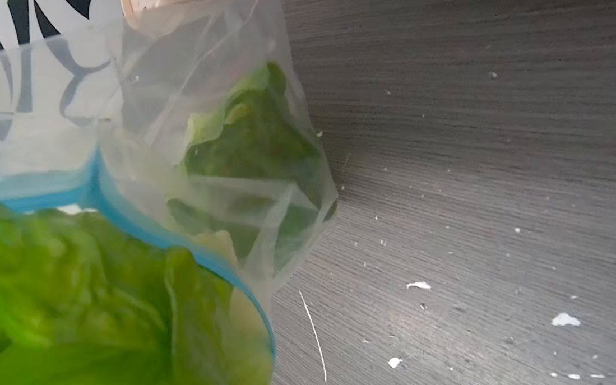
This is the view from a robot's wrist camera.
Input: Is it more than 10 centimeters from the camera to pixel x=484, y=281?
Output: yep
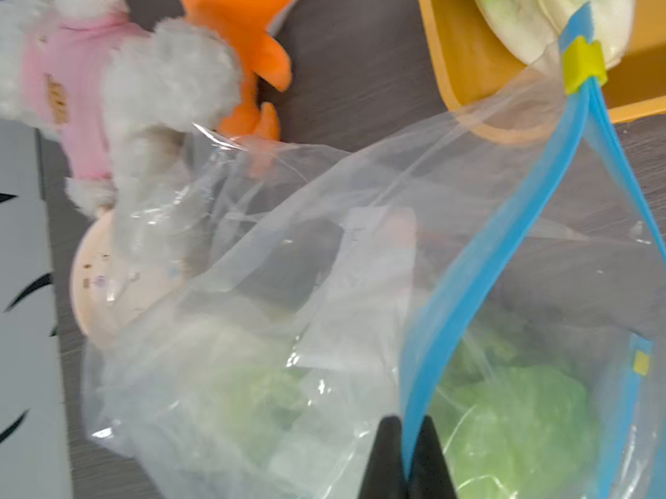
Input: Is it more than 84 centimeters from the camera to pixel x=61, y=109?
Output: nope
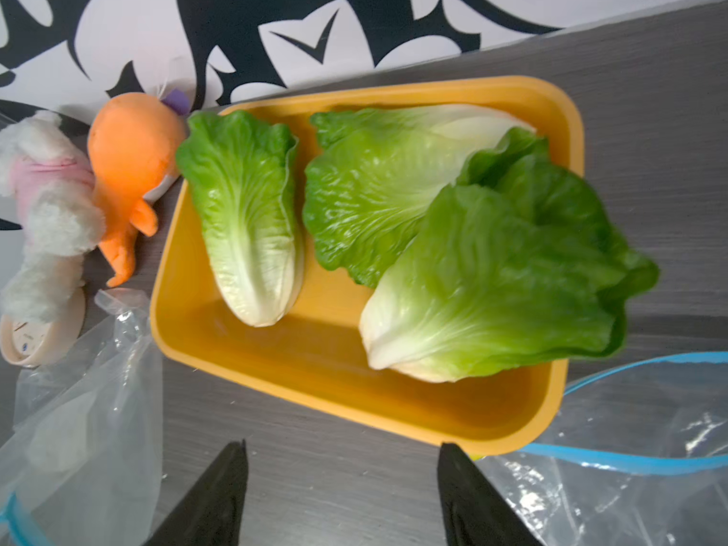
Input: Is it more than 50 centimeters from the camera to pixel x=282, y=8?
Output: nope
